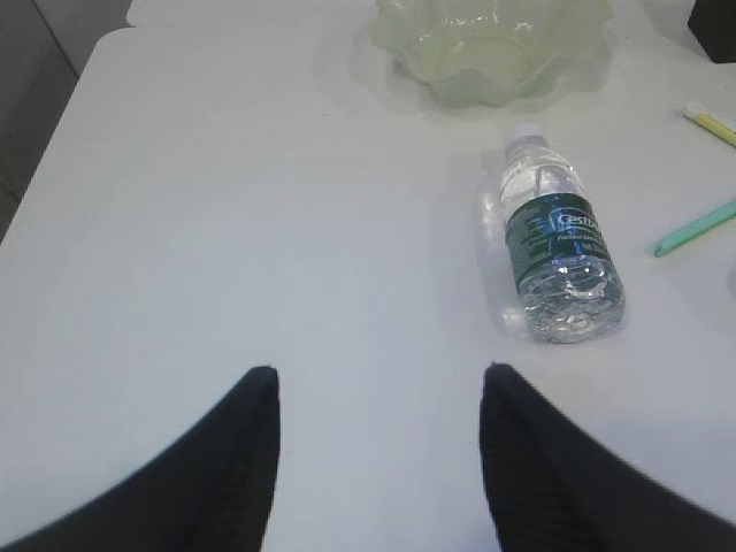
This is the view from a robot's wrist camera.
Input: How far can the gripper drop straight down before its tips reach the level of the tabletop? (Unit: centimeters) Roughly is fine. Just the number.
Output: 22
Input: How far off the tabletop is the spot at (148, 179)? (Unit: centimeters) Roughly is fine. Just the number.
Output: 0
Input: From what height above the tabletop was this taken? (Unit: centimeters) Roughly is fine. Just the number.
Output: 34
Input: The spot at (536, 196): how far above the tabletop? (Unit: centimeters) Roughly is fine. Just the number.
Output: 5
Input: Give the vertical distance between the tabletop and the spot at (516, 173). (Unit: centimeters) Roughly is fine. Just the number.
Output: 4
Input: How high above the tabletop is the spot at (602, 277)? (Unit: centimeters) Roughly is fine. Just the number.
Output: 5
